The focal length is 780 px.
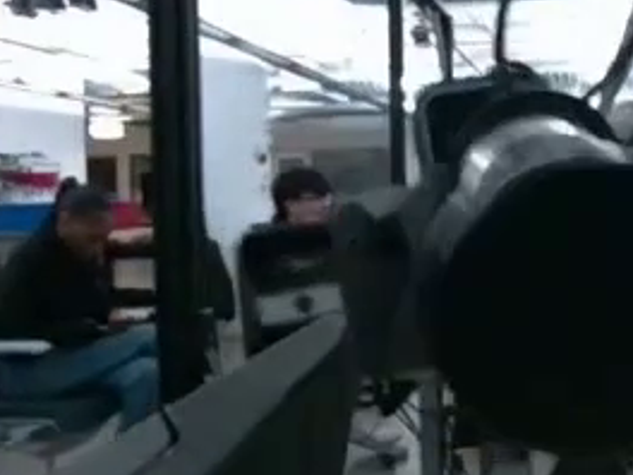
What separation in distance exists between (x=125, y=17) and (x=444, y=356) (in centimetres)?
592.2

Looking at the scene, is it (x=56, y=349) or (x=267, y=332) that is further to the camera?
(x=56, y=349)

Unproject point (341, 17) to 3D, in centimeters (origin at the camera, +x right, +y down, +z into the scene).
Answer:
(18.1, -145.0, 521.9)

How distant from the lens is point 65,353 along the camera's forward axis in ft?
11.022

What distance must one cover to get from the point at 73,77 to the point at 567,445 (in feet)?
19.525

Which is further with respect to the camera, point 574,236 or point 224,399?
point 574,236

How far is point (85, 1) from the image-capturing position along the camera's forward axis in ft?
18.115

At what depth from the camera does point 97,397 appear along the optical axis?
11.182ft

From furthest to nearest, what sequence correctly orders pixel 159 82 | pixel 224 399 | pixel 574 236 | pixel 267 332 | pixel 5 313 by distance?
pixel 5 313
pixel 159 82
pixel 267 332
pixel 574 236
pixel 224 399

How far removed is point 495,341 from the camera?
0.107 meters

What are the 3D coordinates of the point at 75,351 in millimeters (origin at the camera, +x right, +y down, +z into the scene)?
(-921, 448, 3375)

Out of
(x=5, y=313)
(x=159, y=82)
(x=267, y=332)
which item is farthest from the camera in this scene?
(x=5, y=313)

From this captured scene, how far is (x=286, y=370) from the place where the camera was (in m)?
0.089

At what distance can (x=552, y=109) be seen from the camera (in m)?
0.184

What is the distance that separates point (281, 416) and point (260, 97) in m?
5.109

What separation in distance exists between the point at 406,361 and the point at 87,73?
5819mm

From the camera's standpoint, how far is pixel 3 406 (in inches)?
131.01

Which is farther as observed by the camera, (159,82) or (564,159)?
(159,82)

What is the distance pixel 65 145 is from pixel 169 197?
526.2cm

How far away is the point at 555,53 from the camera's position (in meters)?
4.632

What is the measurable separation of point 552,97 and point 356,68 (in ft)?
17.077

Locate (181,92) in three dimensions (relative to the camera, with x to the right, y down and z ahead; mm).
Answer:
(-110, -123, 698)

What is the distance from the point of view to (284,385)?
84mm
